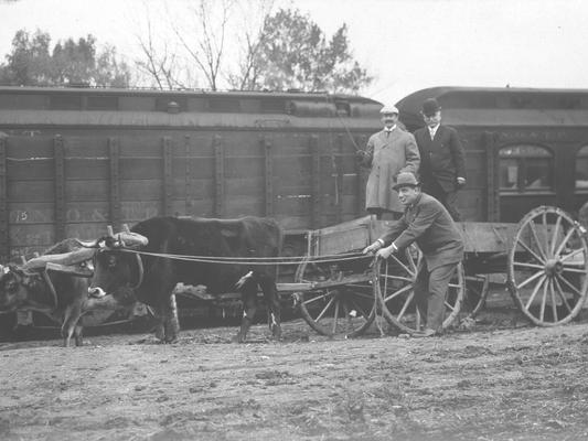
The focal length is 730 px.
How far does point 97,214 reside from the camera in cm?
1022

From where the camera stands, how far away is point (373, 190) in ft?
31.2

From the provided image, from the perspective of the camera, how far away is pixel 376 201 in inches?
374

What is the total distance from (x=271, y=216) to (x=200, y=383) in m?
5.32

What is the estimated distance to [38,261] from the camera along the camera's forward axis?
8.93 meters

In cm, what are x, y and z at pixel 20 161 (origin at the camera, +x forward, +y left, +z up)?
(986, 369, 80)

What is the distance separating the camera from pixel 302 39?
29.1 meters

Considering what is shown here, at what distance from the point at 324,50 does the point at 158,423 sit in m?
26.8

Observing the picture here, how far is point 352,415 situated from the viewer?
5.06 metres

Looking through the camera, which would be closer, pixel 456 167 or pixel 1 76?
pixel 456 167

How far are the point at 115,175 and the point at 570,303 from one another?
6.93m

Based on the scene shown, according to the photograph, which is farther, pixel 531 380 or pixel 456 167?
pixel 456 167

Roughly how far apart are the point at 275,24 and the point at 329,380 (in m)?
23.0

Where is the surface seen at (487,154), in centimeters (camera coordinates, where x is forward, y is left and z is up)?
(1190, -314, 107)

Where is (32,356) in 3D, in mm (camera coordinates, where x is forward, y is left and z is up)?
(7080, 2534, -1320)

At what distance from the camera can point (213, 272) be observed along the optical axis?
8981 mm

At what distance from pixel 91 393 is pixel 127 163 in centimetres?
528

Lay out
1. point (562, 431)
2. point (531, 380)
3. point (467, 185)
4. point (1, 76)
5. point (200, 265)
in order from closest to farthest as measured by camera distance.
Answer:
point (562, 431) → point (531, 380) → point (200, 265) → point (467, 185) → point (1, 76)

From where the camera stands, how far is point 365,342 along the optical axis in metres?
7.73

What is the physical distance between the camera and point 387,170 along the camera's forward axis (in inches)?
367

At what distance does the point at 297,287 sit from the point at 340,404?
4079 millimetres

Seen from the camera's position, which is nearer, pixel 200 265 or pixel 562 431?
pixel 562 431

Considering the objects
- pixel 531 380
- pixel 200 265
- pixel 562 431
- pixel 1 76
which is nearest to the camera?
pixel 562 431
